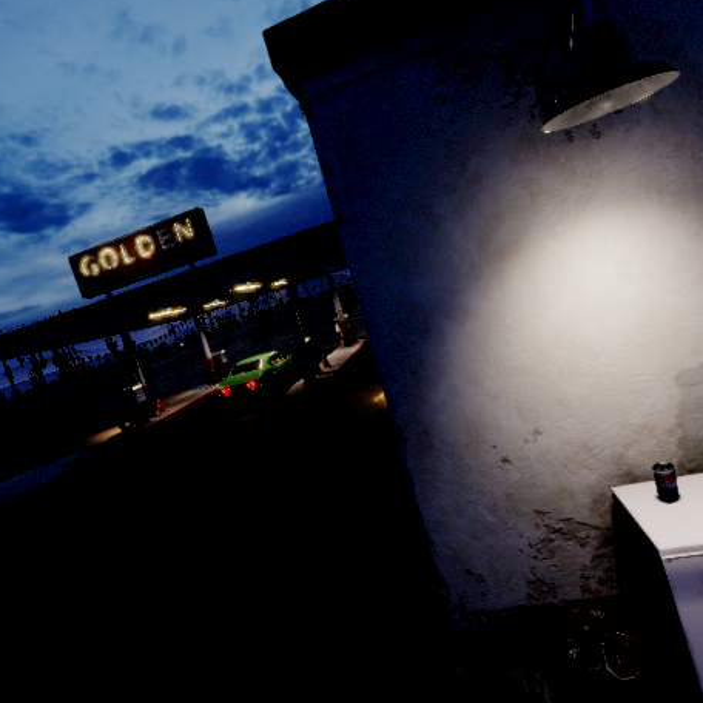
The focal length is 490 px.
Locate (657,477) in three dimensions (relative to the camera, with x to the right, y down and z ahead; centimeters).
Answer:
(147, 61, 243)

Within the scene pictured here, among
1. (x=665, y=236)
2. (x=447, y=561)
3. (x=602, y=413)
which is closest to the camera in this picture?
(x=665, y=236)

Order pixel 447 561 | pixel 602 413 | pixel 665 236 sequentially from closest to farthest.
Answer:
pixel 665 236, pixel 602 413, pixel 447 561

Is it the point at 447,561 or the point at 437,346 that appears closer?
the point at 437,346

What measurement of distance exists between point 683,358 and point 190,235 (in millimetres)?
16066

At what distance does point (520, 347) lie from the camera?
269 cm

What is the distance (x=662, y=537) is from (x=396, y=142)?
2232 millimetres

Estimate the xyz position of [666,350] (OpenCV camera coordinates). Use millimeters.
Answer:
(1578, 7, 2578)

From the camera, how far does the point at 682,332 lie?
8.37ft

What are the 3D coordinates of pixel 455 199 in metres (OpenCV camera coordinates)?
(0.53, -0.77, 2.62)

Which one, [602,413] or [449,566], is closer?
[602,413]

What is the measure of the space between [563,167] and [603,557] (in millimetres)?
2106

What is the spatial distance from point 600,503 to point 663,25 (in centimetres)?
230

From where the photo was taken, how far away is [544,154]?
2523 mm

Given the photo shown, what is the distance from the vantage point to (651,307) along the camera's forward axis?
256 cm

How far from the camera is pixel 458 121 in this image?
101 inches

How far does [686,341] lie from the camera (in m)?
2.56

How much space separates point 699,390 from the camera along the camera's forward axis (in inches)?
102

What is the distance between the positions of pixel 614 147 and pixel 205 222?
15.7 m

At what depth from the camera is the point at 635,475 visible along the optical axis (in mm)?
2699

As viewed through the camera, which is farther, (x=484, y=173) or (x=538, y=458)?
(x=538, y=458)

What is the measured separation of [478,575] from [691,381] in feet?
5.13

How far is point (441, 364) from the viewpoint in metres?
2.77
